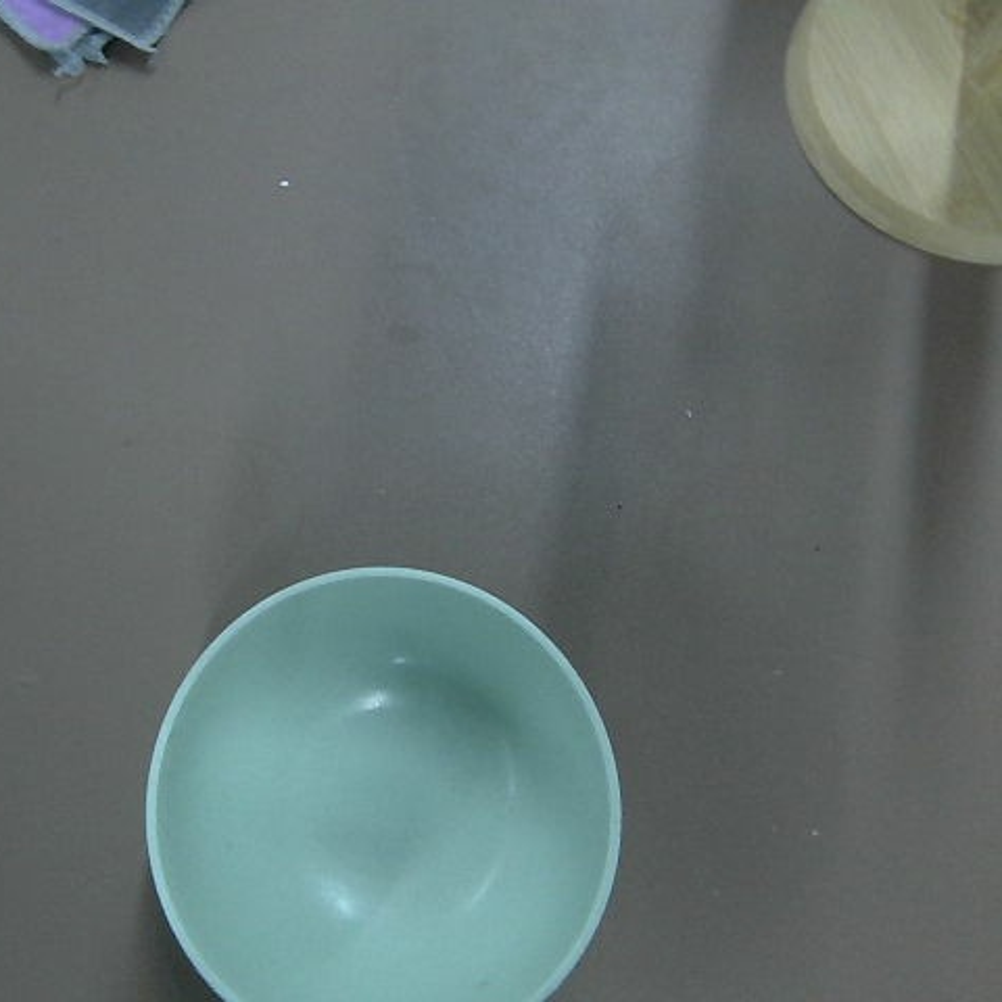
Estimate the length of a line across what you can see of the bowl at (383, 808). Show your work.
Actual size ≈ 13.4 cm
Edges: (149, 784), (616, 784)
Size in the image = 616 − 149 = 467 px
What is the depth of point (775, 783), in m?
0.323
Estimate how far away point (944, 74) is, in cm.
37.3
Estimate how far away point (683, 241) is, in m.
0.374
